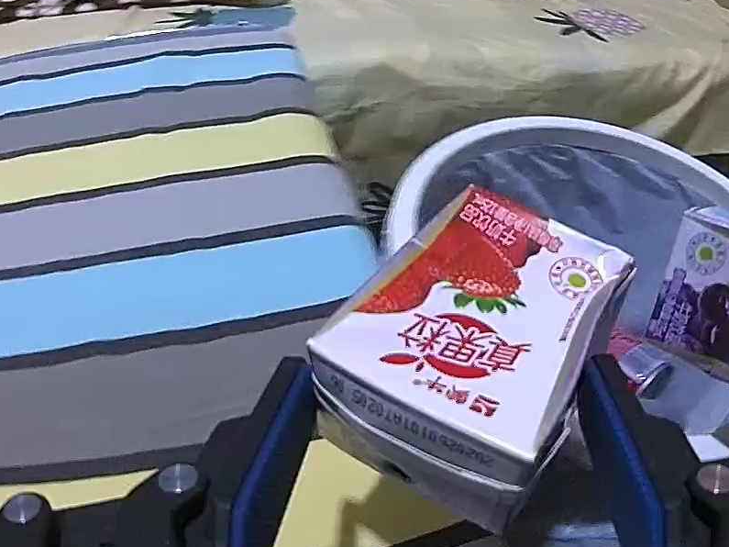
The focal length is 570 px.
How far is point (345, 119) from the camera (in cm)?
58.0
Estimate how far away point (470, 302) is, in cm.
12.4
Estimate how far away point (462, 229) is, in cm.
14.1
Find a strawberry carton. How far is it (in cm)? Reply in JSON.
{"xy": [449, 370], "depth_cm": 10.7}
